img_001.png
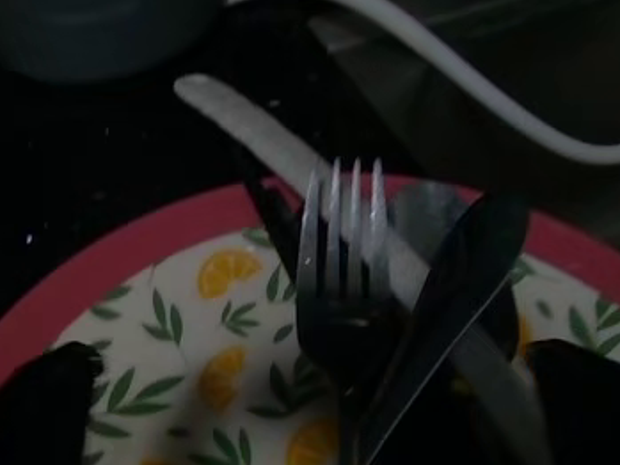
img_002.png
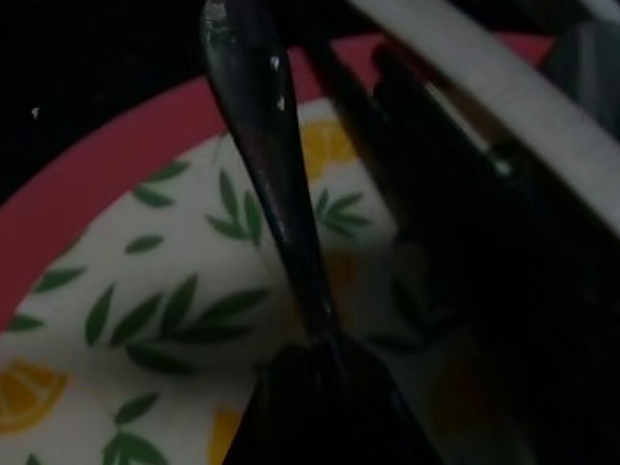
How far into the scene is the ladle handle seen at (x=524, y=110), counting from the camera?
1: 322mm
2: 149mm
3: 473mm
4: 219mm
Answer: 2
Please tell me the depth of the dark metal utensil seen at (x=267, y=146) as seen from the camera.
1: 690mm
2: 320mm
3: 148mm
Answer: 3
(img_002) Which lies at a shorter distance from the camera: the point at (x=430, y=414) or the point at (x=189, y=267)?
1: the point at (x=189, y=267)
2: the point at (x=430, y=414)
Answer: 2
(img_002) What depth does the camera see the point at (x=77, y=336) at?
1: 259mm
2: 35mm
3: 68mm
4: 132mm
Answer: 4
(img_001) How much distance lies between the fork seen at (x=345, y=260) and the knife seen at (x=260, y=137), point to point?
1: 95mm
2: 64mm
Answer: 2
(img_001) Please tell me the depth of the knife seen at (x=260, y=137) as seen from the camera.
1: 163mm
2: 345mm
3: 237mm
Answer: 3
